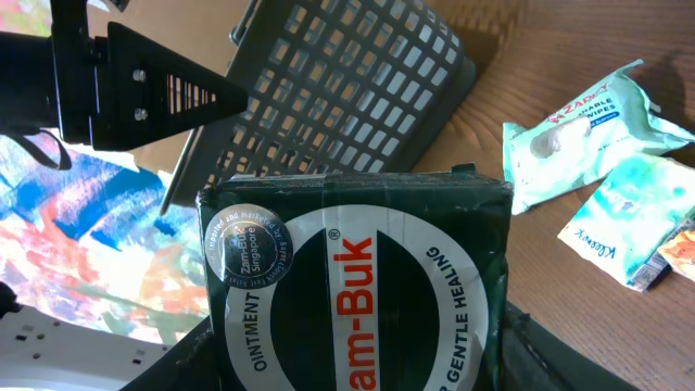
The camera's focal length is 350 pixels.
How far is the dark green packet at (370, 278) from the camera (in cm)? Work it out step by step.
True size ≈ 6.1 cm
Opposite edges: (206, 278), (506, 278)
Size in pixels = 506 - 206 = 300 px
Depth = focal length * true size / size in pixels = 350 * 6.1 / 300 = 7.1 cm
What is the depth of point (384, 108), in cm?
43.3
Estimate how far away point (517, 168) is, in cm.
29.4
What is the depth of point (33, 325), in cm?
35.8
